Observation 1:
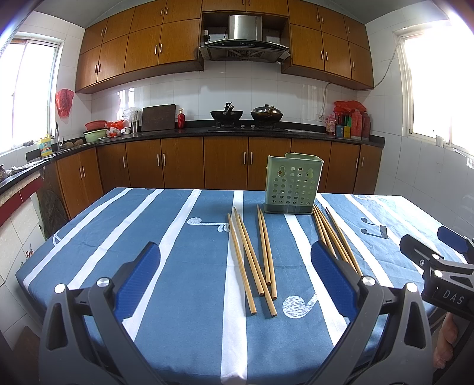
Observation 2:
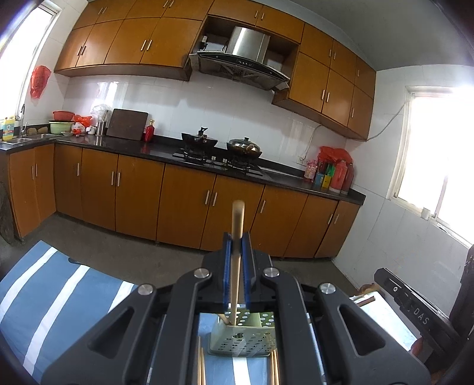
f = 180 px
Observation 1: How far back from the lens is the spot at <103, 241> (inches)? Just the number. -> 11.6
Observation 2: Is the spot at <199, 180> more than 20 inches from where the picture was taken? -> Yes
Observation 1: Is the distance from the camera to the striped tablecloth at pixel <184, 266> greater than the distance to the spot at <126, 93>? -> No
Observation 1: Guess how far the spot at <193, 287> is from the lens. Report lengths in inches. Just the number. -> 9.1
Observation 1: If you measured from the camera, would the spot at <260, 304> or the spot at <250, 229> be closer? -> spot at <260, 304>
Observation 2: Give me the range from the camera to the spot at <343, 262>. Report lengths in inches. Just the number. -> 65.3
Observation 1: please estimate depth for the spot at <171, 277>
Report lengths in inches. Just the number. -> 9.6
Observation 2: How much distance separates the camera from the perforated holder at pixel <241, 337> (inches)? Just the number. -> 8.4
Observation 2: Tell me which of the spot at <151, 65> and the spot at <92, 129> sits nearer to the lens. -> spot at <151, 65>
